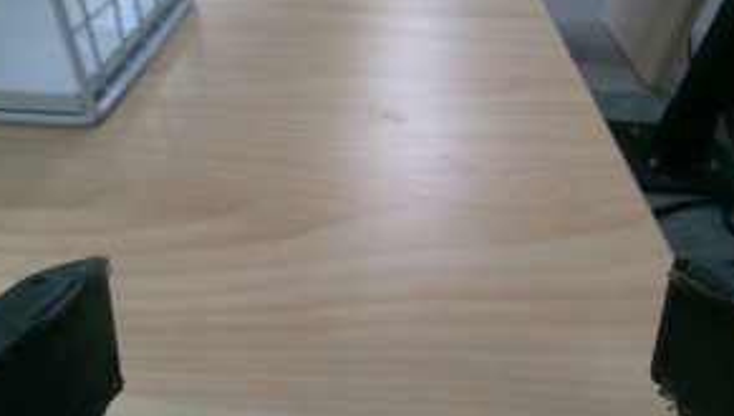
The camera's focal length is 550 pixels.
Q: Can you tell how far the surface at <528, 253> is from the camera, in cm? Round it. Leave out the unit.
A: 19
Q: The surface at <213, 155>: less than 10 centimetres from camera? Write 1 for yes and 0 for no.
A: 0
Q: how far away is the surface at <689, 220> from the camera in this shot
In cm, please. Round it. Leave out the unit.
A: 127
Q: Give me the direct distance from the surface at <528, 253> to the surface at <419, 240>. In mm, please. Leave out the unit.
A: 38
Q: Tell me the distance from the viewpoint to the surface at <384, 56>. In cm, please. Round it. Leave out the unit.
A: 31
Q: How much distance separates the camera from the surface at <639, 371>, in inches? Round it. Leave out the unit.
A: 6
